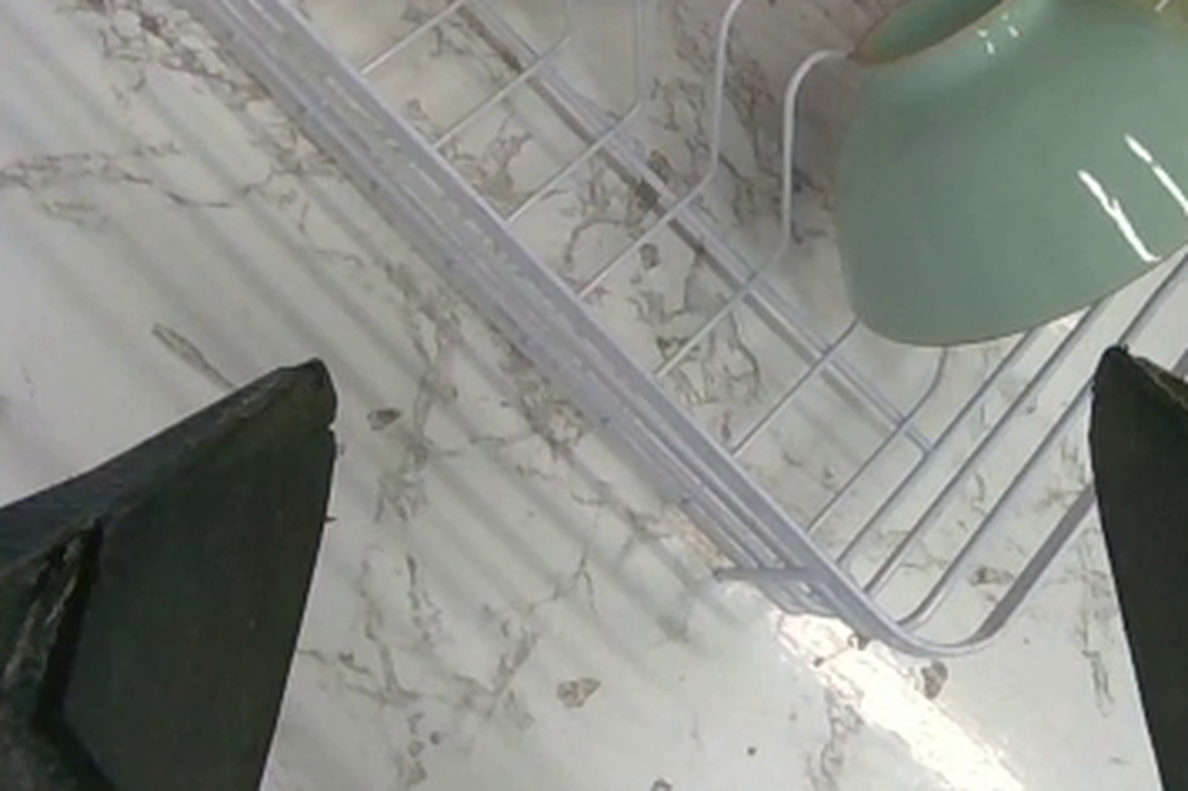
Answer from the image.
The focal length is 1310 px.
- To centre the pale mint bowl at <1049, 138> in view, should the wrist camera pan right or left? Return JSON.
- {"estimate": "right"}
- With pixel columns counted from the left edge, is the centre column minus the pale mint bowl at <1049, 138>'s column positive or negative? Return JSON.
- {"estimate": "negative"}
